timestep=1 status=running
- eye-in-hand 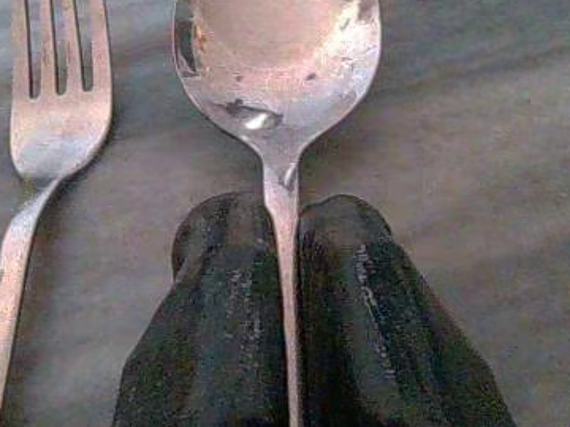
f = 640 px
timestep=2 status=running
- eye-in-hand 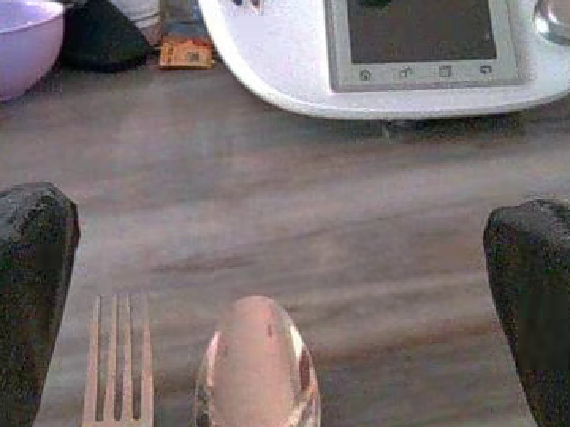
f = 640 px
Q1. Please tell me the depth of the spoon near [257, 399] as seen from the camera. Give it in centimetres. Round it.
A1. 20 cm, roughly.

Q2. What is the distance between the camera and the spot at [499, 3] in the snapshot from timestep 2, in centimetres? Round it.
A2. 41 cm.

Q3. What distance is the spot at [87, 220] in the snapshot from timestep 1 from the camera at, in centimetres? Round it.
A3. The depth is 11 cm.

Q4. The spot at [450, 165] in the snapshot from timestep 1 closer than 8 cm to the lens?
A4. No

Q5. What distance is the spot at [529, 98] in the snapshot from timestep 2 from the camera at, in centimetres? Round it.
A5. Maybe 40 cm.

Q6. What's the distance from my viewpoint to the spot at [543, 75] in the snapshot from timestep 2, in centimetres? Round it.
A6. The spot at [543, 75] in the snapshot from timestep 2 sits about 41 cm away.

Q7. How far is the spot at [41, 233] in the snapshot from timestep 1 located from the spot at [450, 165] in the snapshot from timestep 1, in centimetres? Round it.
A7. Straight line: 7 cm.

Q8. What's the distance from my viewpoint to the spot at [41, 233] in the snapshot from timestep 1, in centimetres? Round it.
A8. 11 cm from the camera.

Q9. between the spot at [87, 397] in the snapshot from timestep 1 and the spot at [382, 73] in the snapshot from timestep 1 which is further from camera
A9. Probably the spot at [382, 73] in the snapshot from timestep 1.

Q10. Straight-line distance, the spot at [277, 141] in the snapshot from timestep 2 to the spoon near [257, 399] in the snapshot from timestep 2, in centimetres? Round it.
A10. Best guess: 24 cm.

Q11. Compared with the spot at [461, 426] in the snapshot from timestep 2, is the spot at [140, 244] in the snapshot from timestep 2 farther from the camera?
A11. Yes

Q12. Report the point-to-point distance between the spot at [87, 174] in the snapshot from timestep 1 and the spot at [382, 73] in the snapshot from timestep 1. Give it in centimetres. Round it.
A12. About 6 cm.

